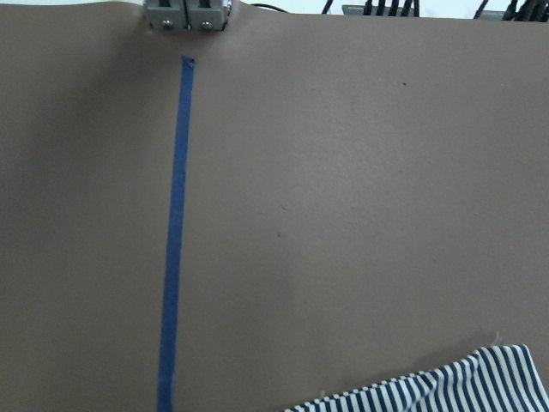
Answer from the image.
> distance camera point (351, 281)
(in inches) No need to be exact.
11 in
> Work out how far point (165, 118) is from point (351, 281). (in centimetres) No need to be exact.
19 cm
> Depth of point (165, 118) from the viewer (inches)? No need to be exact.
12 in
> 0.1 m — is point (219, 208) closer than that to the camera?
no
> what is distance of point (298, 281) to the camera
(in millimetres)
273 mm
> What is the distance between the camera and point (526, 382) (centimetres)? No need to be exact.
25 cm
